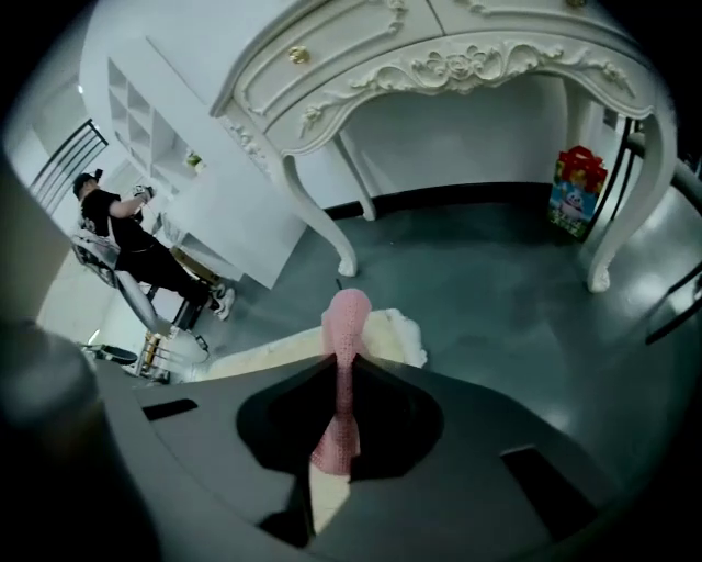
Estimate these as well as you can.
* **depth to the cloth at 341,329:** 10.1 cm
* **real distance pixel 306,338 to the cloth at 341,329:** 8.2 cm
* **pixel 344,237 camera distance:** 62.9 cm
* **pixel 339,307 distance from viewpoint:** 10.9 cm
